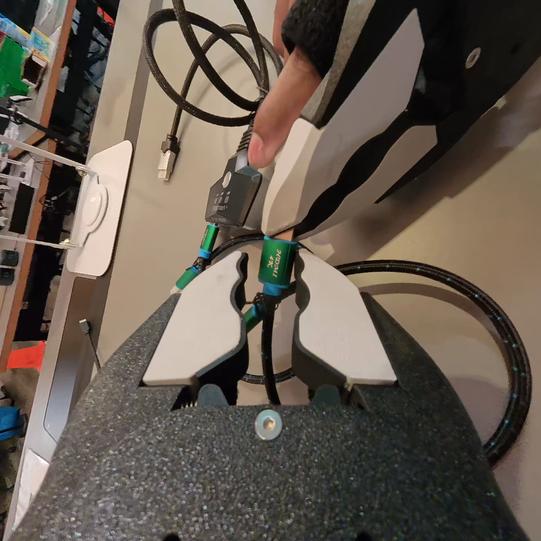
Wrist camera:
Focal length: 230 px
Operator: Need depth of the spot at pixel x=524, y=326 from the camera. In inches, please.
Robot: 4.6 inches.
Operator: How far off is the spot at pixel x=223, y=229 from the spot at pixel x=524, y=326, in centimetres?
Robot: 22.9 centimetres.
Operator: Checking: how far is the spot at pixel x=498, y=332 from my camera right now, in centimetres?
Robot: 11.3 centimetres.
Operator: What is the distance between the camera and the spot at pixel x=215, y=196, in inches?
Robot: 8.2 inches.
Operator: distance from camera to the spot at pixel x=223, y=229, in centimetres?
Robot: 23.8 centimetres.
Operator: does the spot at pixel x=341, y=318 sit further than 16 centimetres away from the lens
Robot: No.
